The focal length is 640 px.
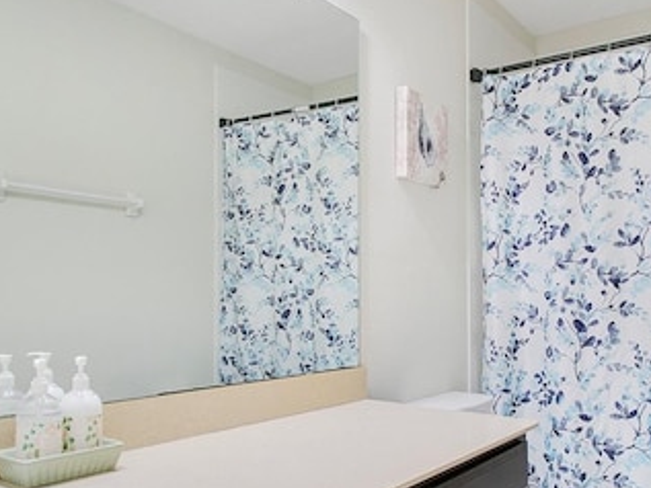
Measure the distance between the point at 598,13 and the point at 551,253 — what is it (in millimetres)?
1334

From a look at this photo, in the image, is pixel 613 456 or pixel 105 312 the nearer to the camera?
pixel 105 312

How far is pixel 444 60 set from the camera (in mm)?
2536

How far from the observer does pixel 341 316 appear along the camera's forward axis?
196 cm

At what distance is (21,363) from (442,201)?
1.66m

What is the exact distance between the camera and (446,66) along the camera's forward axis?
255cm

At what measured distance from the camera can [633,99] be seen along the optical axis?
2.25m

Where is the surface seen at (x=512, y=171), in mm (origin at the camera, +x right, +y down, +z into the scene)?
(750, -284, 2531)

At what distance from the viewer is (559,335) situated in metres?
2.33

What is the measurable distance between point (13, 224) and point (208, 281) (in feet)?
1.52

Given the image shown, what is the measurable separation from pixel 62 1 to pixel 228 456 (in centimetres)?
96

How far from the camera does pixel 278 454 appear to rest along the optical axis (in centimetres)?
131

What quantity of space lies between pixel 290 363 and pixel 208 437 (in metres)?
0.37

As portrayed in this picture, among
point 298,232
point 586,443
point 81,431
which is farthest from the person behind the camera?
point 586,443

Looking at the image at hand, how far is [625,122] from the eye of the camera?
2.27 metres

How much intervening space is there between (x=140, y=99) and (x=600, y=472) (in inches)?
77.5

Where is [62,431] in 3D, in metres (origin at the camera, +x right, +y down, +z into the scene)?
(-0.47, 0.34, 1.15)

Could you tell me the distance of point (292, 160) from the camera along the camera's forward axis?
73.5 inches

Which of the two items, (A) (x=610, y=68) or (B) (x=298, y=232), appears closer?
(B) (x=298, y=232)

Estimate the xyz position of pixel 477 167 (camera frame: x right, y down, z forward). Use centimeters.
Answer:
(65, -32, 270)

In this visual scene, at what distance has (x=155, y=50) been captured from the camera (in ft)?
4.88

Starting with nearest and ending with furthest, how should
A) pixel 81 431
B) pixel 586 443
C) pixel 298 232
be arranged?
1. pixel 81 431
2. pixel 298 232
3. pixel 586 443
